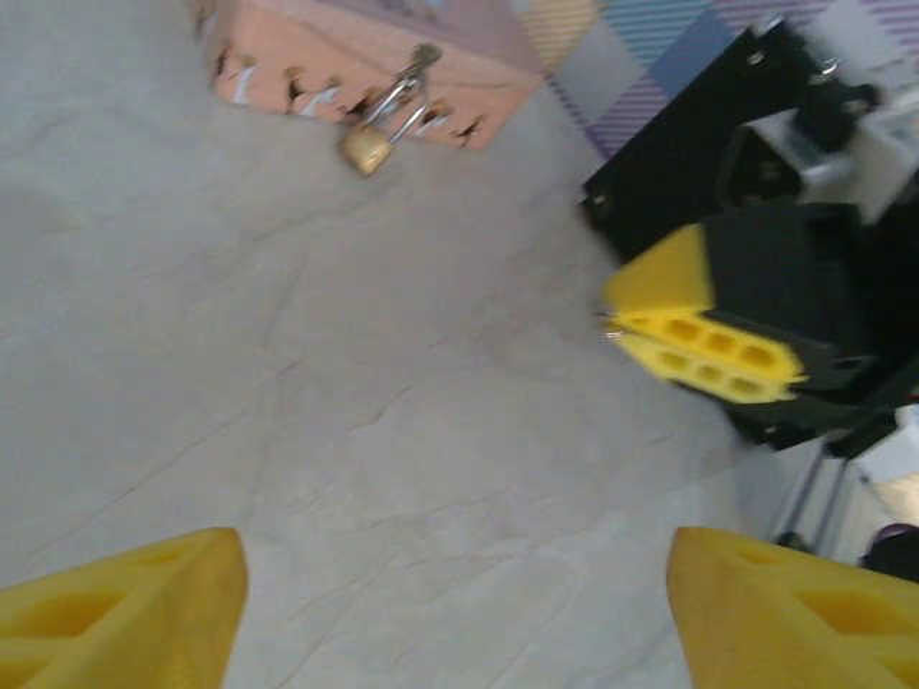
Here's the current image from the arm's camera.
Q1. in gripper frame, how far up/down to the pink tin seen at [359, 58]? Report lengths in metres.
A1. 0.081 up

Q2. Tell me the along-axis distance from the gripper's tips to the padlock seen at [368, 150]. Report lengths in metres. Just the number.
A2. 0.339

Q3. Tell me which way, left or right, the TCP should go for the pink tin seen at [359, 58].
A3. left

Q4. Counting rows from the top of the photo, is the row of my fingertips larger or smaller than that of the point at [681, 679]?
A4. smaller

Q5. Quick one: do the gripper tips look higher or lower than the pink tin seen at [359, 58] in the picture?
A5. lower

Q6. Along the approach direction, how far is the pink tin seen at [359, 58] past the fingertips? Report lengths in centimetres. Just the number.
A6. 34.1

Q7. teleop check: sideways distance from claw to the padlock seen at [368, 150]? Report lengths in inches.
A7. 2.2 to the left

